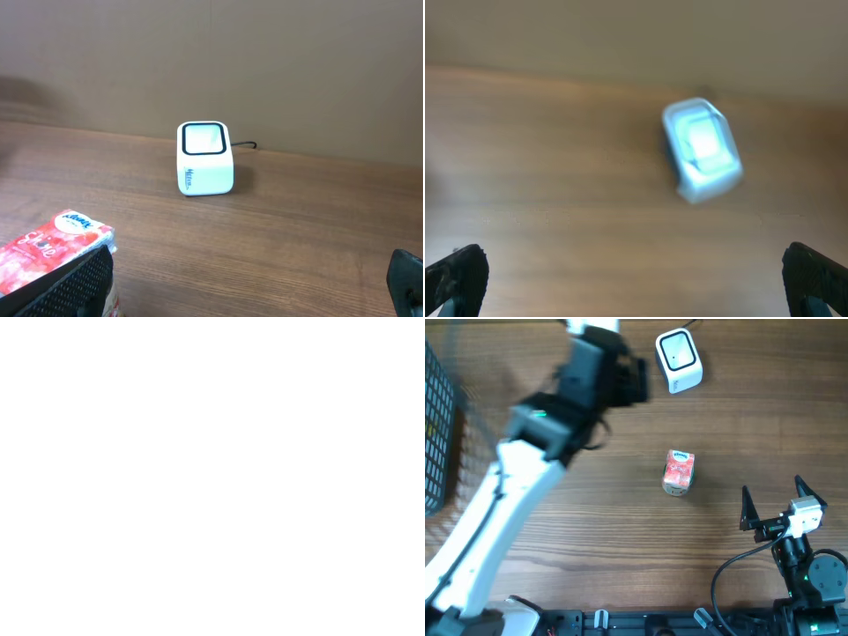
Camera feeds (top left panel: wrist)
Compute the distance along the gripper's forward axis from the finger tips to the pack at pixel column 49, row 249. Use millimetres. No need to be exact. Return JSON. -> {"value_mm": 79}
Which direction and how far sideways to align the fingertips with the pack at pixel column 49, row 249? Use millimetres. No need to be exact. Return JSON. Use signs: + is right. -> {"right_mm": -140}
